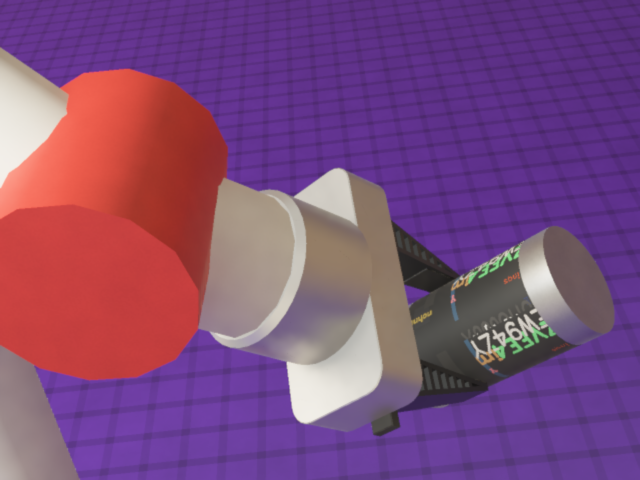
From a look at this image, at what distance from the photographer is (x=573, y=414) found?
902 mm

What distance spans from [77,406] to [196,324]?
0.71m

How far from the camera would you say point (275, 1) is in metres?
1.76

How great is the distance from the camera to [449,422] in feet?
2.99

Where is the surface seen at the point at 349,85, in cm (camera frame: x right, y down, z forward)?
(4.8, -25.1, 146.9)

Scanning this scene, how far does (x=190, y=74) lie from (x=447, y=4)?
0.49 metres

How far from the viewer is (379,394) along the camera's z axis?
0.40 meters

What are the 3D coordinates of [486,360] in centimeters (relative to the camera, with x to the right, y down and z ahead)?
(8.6, 6.2, 47.0)

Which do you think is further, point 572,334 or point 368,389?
point 572,334

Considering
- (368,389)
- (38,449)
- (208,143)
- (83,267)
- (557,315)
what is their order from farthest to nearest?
(38,449)
(557,315)
(368,389)
(208,143)
(83,267)

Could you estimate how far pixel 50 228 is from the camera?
0.998ft

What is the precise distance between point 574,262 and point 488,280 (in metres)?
0.04

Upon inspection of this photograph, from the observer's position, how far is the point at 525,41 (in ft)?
4.97

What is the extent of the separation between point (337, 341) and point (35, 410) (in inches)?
9.24

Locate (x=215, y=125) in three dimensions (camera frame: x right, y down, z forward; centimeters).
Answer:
(-4.4, -4.8, 38.3)

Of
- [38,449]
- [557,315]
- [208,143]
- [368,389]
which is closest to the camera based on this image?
[208,143]

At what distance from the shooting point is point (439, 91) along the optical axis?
142.1 cm

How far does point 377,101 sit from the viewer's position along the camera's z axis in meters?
1.42

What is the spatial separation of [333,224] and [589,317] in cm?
14.1

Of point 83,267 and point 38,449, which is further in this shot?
point 38,449

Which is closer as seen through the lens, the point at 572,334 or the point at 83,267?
the point at 83,267

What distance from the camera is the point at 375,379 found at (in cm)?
39.3

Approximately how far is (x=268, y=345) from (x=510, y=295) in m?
0.13
